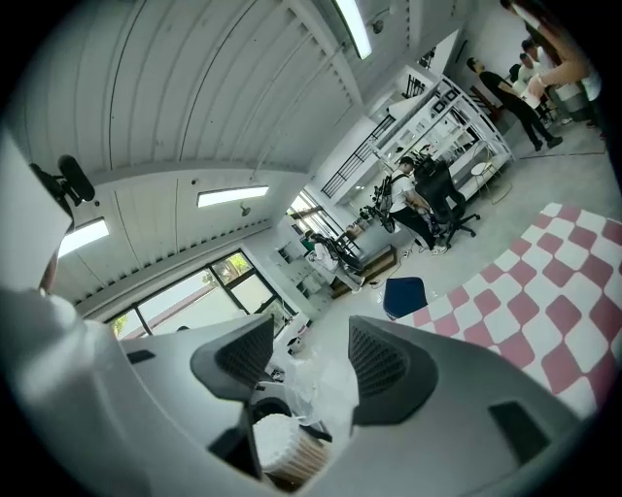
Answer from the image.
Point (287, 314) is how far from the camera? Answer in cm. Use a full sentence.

The estimated depth of point (287, 314) from the camera is 331.6 cm.

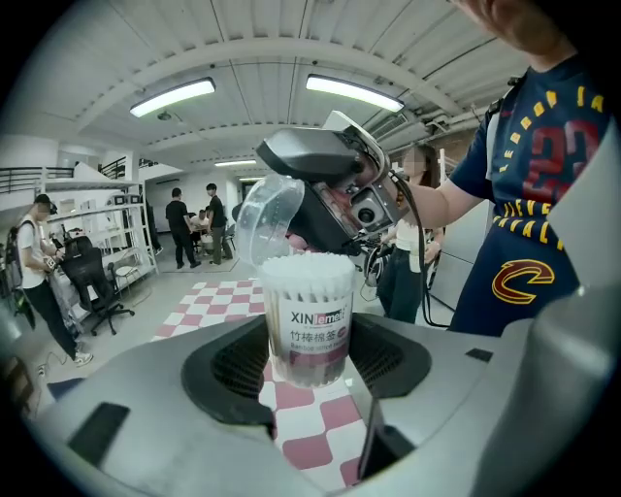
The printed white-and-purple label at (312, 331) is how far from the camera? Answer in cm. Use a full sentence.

The estimated depth of the printed white-and-purple label at (312, 331) from the camera is 6.4 cm.

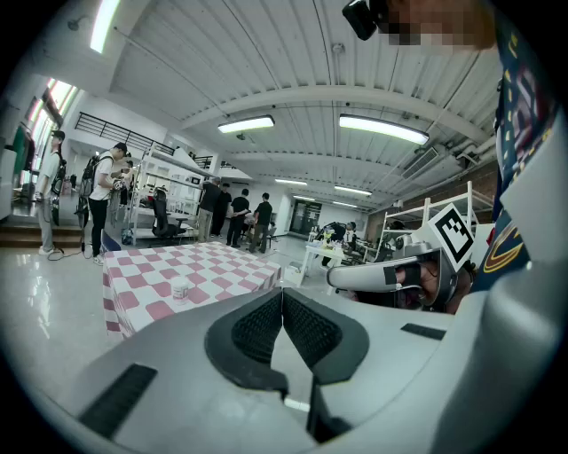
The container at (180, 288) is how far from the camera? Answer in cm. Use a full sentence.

The estimated depth of the container at (180, 288) from the camera is 30.9 cm.

